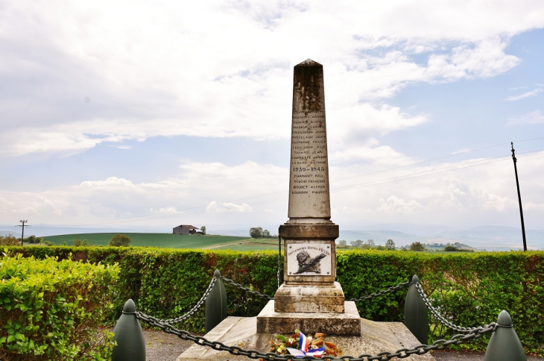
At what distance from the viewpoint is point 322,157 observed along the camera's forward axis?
6.82 metres

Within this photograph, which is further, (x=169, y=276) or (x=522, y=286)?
(x=169, y=276)

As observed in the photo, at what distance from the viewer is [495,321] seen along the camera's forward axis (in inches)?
295

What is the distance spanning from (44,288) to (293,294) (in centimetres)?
370

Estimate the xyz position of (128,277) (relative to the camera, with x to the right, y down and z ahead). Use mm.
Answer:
(-3487, 2346, 9789)

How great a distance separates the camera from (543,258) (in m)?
7.56

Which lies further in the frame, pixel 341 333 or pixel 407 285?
pixel 407 285

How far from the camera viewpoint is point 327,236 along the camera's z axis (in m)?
6.52

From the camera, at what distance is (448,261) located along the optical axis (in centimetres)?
789

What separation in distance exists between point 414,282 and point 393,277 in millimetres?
889

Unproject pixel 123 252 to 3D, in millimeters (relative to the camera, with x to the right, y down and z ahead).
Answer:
(-3724, 1801, 10086)

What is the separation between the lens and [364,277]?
8055 millimetres

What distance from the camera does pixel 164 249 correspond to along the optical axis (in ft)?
31.5

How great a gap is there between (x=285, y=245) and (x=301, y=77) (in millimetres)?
2965

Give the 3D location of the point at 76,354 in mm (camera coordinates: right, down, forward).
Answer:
(-1890, 1681, 3891)

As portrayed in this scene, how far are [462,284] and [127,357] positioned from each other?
6.40 metres

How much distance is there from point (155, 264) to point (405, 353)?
6.71 meters

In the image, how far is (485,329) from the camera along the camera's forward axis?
402 cm

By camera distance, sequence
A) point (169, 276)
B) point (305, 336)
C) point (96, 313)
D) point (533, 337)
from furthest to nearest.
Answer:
point (169, 276) → point (533, 337) → point (305, 336) → point (96, 313)

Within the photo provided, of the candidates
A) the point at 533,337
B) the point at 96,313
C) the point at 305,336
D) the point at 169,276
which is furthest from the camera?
the point at 169,276

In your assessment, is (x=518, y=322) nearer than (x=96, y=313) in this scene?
No

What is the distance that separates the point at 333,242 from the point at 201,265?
11.8ft

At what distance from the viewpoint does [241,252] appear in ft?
28.9
